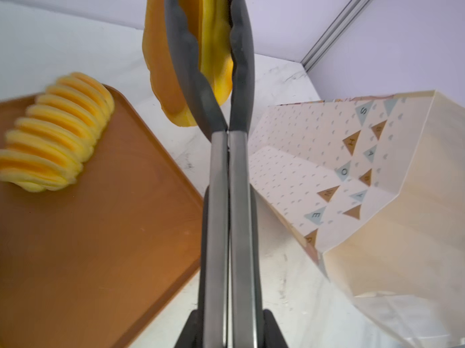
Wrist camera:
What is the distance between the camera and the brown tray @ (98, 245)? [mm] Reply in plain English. Measured from the camera, the brown tray @ (98, 245) is 244 mm away.
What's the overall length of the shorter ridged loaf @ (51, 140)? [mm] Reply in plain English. The physical length of the shorter ridged loaf @ (51, 140) comes to roughly 141 mm.
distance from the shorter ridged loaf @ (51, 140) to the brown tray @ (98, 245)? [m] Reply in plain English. Between the shorter ridged loaf @ (51, 140) and the brown tray @ (98, 245), the distance is 0.108 m.
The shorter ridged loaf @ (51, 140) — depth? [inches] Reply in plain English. The camera sees the shorter ridged loaf @ (51, 140) at a depth of 8.7 in.
